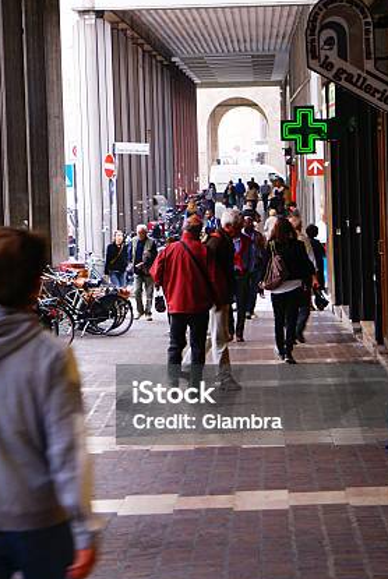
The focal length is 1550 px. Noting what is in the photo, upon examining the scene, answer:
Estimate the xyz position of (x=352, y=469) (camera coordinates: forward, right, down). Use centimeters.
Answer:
(1009, 103, 117)

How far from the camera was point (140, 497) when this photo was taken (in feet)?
30.6

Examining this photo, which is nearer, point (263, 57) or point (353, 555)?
point (353, 555)

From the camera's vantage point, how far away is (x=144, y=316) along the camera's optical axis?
2685 centimetres

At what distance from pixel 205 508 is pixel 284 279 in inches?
322

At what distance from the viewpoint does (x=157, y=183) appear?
6698 centimetres

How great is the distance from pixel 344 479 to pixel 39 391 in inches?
229

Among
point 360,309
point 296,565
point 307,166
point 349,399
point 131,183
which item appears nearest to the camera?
point 296,565

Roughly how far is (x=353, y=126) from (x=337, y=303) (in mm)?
4498

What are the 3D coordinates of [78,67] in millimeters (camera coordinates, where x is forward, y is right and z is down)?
(45613, -3400, -6554)

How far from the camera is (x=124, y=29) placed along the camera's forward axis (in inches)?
2125

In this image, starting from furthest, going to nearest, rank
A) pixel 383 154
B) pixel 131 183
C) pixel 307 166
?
1. pixel 131 183
2. pixel 307 166
3. pixel 383 154

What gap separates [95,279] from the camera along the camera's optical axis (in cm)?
2533

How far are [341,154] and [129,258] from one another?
6.43 metres

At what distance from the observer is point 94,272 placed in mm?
27703

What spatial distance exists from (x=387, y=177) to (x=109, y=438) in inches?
231

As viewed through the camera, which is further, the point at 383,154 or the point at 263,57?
the point at 263,57

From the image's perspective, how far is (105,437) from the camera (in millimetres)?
11922

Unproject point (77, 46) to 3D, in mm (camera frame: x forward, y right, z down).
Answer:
(45228, -3413, -7113)

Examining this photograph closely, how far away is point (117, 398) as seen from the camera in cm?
1455

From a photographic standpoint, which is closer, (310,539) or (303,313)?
(310,539)

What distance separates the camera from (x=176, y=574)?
7.23 metres

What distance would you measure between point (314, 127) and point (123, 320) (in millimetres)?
4426
